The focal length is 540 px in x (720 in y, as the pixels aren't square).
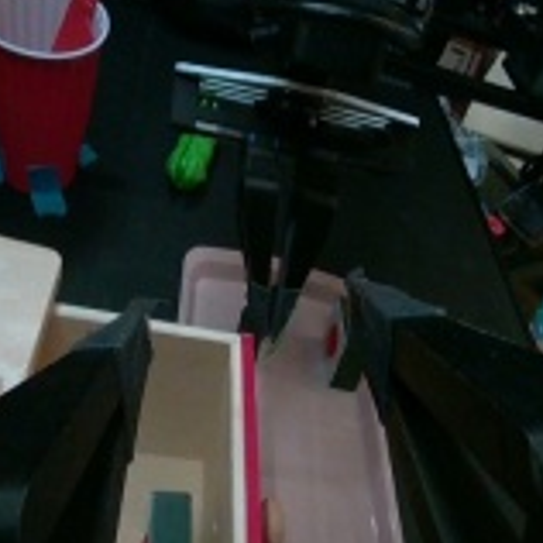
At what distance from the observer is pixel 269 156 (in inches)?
11.94

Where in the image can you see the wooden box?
(173, 475)

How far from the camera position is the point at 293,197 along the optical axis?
307 mm

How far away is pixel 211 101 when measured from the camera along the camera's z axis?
300mm

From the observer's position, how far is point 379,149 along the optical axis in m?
0.318

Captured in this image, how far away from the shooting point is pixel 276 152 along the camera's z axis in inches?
11.97
